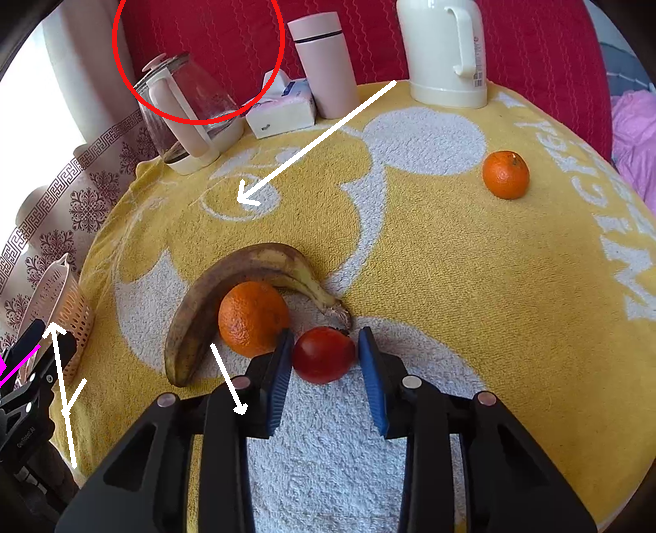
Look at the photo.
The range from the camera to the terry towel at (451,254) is 142 mm.
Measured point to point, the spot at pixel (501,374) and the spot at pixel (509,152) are 154 mm apart.
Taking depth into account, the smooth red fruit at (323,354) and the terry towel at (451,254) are 97 mm apart.
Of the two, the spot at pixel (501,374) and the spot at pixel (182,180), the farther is the spot at pixel (182,180).
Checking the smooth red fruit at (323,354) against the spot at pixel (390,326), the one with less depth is the smooth red fruit at (323,354).
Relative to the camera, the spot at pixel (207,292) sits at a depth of 144 mm.
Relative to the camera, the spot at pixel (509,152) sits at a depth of 137 mm.
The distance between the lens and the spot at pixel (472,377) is 100 mm.
